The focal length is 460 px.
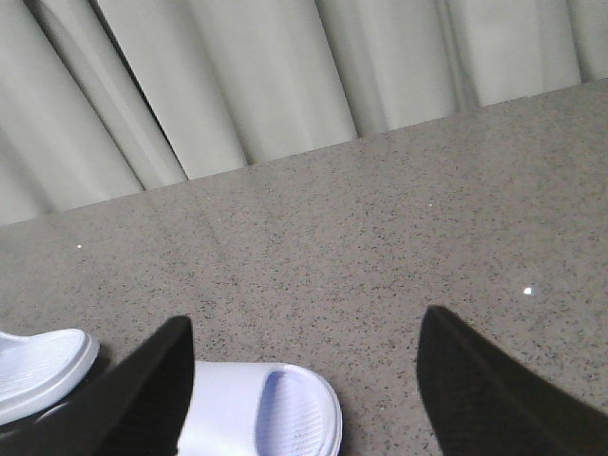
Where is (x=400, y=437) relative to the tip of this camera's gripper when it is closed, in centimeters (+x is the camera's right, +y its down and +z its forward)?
(5.7, 10.4, 17.3)

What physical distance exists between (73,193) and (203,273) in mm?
371

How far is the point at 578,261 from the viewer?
36.2cm

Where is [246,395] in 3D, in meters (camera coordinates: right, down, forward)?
(-0.039, 0.113, 0.297)

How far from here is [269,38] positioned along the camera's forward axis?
591 mm

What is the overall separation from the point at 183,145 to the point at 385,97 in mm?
292

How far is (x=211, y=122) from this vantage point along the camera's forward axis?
0.650 meters

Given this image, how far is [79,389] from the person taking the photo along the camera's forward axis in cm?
41.1

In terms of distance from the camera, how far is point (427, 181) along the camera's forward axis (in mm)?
513

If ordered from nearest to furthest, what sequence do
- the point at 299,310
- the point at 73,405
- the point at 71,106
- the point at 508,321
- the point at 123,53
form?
the point at 73,405, the point at 508,321, the point at 299,310, the point at 123,53, the point at 71,106

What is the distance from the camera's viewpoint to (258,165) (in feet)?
2.210

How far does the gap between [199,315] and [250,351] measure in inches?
3.13

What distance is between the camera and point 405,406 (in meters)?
0.307

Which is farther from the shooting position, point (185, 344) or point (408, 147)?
point (408, 147)

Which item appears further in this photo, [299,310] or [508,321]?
[299,310]

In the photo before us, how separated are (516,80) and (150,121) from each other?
49.4 cm

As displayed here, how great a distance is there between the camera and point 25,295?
0.564 metres

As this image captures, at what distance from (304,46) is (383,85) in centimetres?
11.6

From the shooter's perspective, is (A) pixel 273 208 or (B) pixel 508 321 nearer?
(B) pixel 508 321

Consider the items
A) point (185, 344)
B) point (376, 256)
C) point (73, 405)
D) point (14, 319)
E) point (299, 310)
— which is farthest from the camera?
point (14, 319)

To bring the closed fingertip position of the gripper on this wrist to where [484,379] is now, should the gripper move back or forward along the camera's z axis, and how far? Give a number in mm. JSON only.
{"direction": "back", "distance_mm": 37}

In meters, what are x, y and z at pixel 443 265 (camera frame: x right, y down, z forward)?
(0.117, 0.041, 0.401)

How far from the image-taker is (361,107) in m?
0.641

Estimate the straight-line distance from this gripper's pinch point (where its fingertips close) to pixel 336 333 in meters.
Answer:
0.264

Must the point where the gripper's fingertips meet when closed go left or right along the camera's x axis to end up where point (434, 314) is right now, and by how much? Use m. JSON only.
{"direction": "right", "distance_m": 0.028}

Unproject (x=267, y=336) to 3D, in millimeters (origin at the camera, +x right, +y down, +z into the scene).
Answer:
(-34, 100, 392)

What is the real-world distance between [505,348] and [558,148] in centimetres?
26.9
